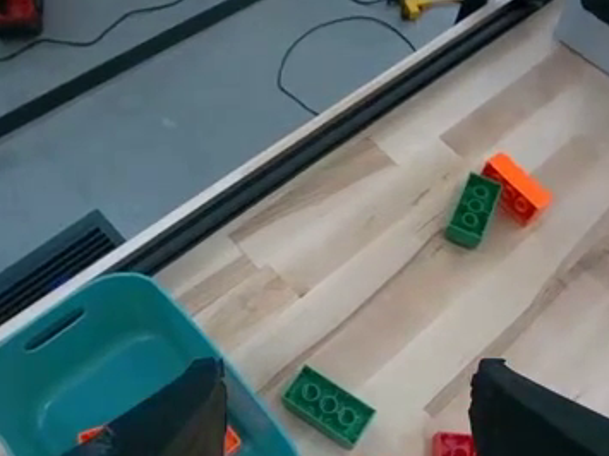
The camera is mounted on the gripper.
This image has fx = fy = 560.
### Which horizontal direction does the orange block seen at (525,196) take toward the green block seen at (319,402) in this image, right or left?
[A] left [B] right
[A] left

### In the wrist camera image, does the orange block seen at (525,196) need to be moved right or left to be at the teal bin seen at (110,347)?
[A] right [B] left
[B] left

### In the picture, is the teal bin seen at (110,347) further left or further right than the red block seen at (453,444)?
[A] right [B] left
[B] left

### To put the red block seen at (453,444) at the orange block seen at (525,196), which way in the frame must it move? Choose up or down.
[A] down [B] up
[B] up

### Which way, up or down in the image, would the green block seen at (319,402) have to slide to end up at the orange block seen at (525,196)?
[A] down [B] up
[B] up

